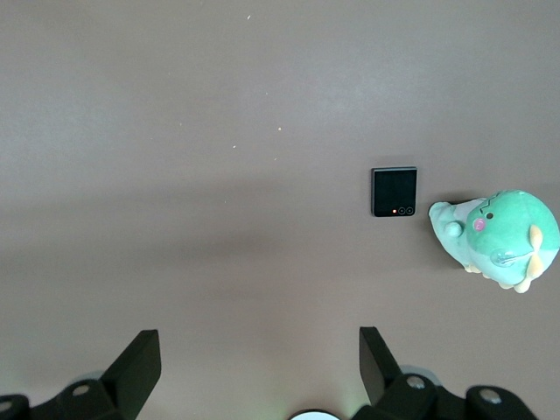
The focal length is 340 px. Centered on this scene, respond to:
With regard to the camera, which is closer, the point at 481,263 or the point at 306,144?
the point at 481,263

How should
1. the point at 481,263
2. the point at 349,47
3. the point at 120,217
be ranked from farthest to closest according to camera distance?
the point at 120,217
the point at 349,47
the point at 481,263

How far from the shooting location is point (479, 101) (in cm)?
53.7

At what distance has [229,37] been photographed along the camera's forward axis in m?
0.536

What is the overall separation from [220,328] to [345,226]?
1.025 feet

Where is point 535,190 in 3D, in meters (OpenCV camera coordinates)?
(0.426, -0.035, 0.563)

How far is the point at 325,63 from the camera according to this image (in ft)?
1.761

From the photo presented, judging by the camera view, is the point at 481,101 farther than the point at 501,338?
No

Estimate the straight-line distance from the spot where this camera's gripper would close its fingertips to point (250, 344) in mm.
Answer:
538

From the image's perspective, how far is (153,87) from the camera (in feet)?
1.835

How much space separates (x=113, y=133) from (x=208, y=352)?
0.448 metres

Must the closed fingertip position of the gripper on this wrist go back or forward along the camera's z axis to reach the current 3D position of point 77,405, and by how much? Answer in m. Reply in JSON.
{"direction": "back", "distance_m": 0.068}

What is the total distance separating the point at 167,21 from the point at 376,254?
0.522m

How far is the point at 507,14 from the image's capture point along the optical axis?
50.7 cm

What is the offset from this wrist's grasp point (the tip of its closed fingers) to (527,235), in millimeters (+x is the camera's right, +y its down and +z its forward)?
(306, -30, 240)

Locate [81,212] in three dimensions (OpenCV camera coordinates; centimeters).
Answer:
(-36.7, 0.1, 61.6)

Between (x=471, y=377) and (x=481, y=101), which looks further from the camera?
(x=471, y=377)

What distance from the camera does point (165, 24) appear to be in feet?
1.760

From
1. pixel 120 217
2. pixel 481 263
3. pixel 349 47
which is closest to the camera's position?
pixel 481 263

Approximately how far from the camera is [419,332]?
0.635 m

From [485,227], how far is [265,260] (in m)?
0.353

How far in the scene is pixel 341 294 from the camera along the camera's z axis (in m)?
0.625

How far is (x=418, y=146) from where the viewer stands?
0.558 m

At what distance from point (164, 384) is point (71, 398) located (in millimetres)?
689

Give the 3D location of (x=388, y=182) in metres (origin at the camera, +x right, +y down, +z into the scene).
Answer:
(0.177, -0.048, 0.565)

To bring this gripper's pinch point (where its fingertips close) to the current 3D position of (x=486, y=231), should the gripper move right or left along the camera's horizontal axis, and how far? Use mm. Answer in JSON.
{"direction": "right", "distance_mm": 273}

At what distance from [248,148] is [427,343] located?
0.492 meters
